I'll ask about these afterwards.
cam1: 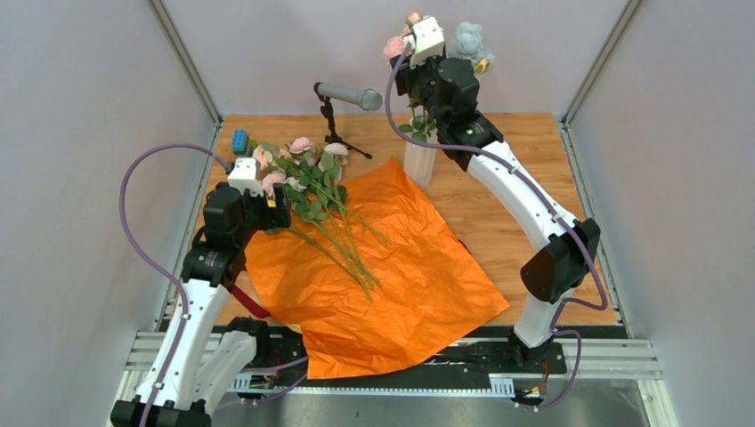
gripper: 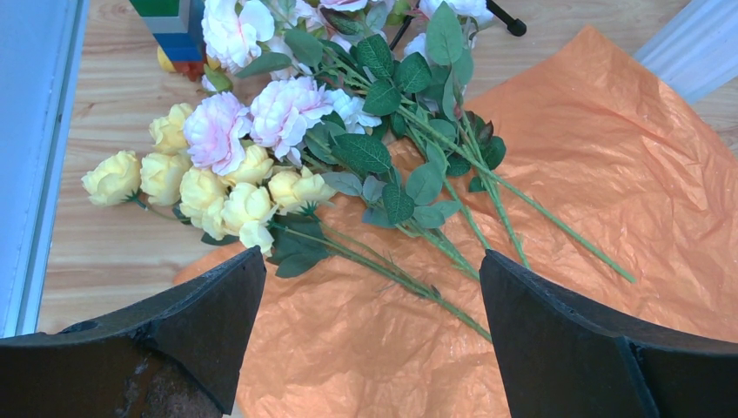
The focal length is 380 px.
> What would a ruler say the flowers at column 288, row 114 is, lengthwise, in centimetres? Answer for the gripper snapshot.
7.0 centimetres.
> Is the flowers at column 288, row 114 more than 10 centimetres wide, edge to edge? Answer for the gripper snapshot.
No.
